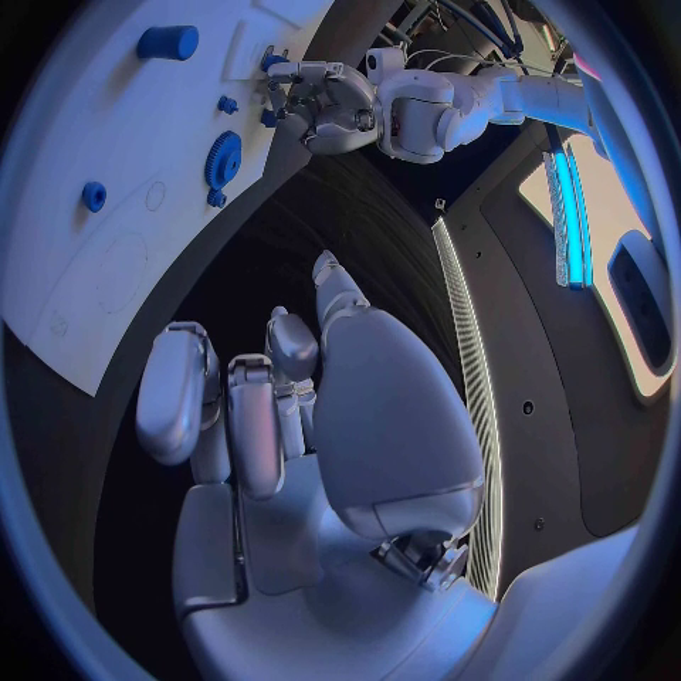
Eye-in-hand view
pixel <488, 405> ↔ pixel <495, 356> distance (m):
0.3
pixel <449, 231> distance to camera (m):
2.3
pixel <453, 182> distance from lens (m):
2.2
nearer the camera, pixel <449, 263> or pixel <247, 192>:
pixel <247, 192>
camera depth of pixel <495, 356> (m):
1.2
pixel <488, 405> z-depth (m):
1.1
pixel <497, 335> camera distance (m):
1.2
